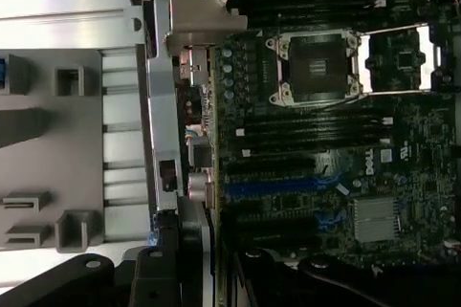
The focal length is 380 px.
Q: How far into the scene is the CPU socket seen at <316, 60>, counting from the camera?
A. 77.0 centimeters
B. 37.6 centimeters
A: B.
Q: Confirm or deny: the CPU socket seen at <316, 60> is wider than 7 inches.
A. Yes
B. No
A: B.
